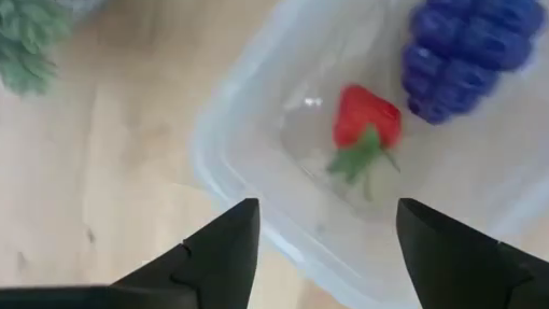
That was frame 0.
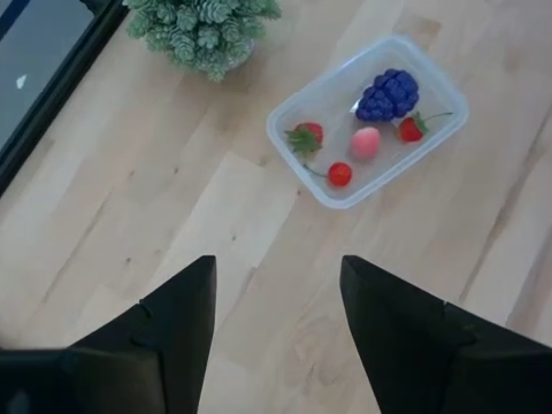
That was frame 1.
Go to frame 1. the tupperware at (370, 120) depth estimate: 39.6 cm
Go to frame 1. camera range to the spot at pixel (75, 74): 42.7 cm
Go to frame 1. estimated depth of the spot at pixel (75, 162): 41.6 cm
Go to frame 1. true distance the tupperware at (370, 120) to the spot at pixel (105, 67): 32.1 cm
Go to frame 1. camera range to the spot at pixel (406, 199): 40.1 cm
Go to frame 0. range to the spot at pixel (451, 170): 17.5 cm
